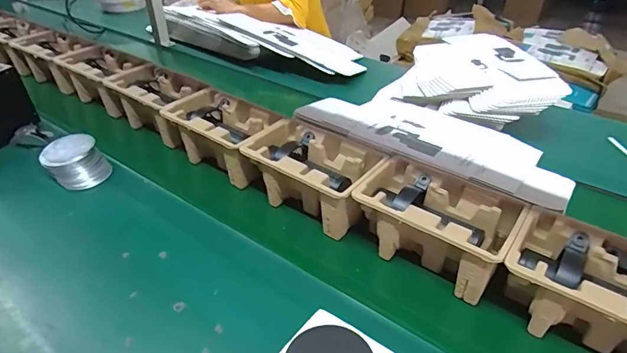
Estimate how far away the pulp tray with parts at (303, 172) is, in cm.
75.3
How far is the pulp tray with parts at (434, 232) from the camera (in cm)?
64.9
